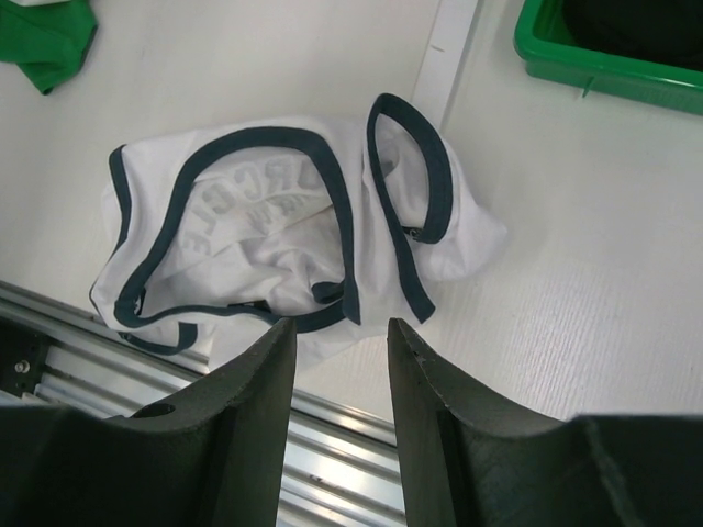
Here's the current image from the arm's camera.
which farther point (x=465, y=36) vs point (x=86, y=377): Point (x=86, y=377).
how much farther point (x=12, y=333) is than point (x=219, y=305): 83 millimetres.
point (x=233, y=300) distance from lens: 363 millimetres.
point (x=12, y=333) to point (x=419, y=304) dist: 433 millimetres.
